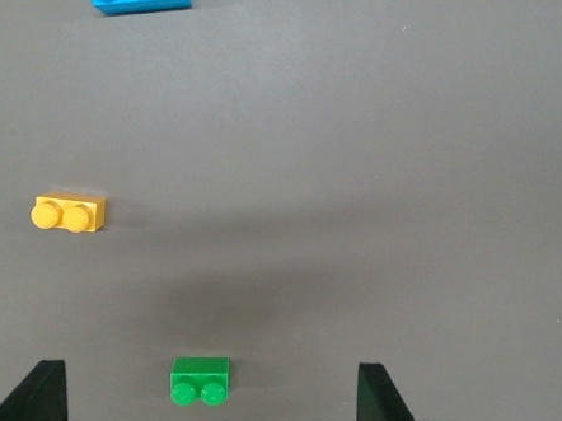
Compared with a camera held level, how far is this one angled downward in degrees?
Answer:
78
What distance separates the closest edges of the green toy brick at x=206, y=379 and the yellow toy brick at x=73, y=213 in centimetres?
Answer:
17.2
